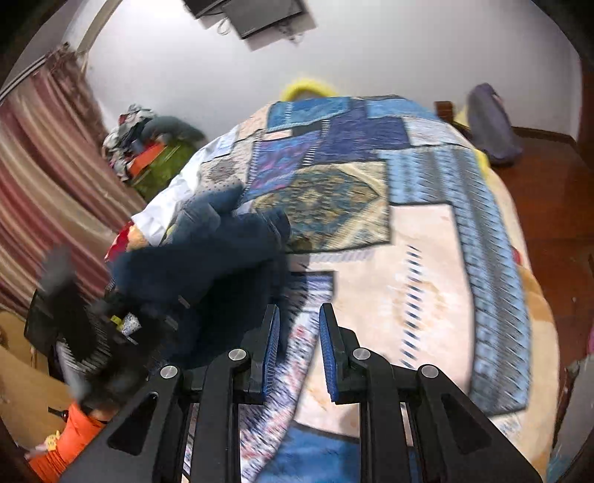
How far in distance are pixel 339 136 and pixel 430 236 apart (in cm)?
31.4

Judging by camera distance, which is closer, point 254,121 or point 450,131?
point 450,131

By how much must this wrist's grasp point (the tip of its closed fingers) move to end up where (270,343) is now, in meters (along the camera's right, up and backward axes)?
(-0.013, -0.001, 0.045)

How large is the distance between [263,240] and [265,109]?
0.62 meters

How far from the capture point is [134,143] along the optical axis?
1.16 metres

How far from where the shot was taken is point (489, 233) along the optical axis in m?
0.22

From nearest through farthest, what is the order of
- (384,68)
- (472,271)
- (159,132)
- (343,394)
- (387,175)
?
(343,394), (472,271), (387,175), (384,68), (159,132)

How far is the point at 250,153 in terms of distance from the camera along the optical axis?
612 mm

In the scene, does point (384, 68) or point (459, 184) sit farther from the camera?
point (384, 68)

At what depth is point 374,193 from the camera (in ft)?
1.05

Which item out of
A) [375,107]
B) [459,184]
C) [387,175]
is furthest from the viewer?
[375,107]

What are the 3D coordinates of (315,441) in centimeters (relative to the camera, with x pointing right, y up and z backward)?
(1.5, -18.0, -15.8)

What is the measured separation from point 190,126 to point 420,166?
1.68 m

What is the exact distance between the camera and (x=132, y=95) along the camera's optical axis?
115.9cm

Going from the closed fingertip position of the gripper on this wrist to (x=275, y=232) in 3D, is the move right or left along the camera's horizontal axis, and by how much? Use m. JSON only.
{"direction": "left", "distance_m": 0.028}

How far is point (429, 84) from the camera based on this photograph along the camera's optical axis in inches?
35.84

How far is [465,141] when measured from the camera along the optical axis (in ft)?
1.09

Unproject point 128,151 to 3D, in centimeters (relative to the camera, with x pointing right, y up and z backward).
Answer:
(-146.7, 84.4, -140.7)

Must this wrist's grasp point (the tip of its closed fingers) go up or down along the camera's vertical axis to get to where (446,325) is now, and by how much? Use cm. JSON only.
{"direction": "down", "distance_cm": 3.7}

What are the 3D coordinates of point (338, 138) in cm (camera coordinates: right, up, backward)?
(8.4, 24.2, -44.7)

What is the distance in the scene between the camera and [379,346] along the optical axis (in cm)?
20.9

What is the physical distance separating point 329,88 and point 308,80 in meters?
0.13

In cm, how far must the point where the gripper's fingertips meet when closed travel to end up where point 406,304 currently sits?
14.3

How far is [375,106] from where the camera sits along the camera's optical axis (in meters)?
0.48

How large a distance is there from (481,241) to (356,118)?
0.42 metres

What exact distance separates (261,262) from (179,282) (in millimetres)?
90
